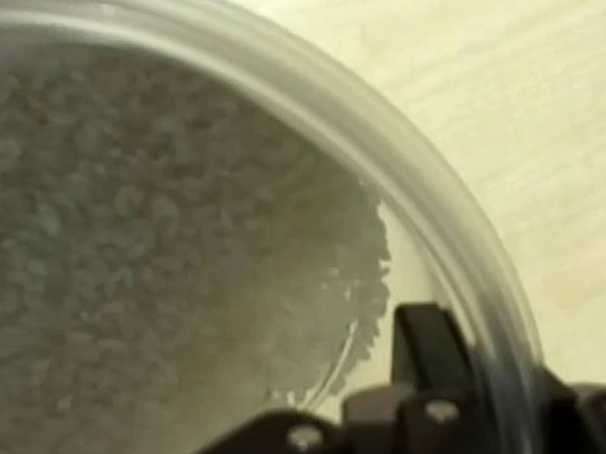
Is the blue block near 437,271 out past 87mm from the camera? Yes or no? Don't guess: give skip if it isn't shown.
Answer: skip
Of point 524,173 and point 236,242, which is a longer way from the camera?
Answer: Point 524,173.
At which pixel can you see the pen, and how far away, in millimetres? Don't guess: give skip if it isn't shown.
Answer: skip
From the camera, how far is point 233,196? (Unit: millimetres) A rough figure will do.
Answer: 175mm.
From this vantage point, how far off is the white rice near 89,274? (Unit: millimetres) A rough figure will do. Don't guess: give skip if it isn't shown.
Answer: 180mm.
